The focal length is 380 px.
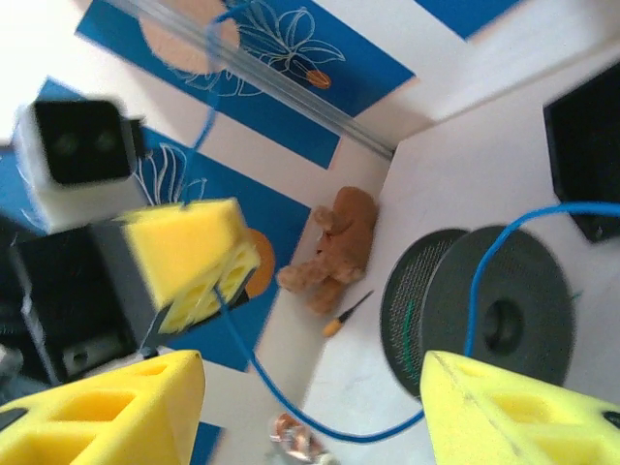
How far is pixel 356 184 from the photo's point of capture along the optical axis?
39.10 inches

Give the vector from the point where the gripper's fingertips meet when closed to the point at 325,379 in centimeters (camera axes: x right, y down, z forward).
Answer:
(3.6, 27.6, 70.7)

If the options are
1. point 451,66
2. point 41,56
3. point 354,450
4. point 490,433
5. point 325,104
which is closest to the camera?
point 490,433

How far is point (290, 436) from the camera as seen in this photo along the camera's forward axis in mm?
732

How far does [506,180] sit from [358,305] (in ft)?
1.24

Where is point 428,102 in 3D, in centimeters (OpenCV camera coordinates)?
(25.2, -27.2, 79.2)

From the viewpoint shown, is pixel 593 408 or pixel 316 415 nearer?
pixel 593 408

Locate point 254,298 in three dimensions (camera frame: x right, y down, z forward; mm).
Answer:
(-123, 152, 874)

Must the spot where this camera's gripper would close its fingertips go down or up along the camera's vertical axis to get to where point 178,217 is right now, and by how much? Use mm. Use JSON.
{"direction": "up", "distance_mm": 39}

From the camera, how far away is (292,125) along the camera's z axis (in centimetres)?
93.4

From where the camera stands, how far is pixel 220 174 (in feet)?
2.83

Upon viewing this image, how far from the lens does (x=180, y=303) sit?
146 mm

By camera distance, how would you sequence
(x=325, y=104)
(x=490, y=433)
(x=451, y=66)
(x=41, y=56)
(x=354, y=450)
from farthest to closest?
1. (x=325, y=104)
2. (x=41, y=56)
3. (x=451, y=66)
4. (x=354, y=450)
5. (x=490, y=433)

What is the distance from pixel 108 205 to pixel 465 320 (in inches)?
11.83

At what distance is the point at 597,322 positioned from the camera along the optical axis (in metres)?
0.39

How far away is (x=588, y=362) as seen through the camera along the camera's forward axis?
0.38 meters

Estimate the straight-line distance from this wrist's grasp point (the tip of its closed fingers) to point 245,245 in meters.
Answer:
0.06

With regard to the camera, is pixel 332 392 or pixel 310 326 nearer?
pixel 332 392

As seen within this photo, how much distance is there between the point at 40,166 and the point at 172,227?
0.280 ft

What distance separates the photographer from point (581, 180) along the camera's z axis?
0.43 meters

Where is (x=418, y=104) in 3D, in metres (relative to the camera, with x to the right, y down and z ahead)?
(0.235, -0.275, 0.812)

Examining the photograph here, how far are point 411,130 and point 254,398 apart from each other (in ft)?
2.38

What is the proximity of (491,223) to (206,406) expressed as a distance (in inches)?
26.73

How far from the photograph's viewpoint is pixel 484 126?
27.10 inches

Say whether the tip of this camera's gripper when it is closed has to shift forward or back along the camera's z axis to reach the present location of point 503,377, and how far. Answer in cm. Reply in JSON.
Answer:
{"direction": "back", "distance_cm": 1.9}

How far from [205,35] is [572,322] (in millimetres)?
858

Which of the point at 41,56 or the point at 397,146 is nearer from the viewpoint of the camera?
the point at 41,56
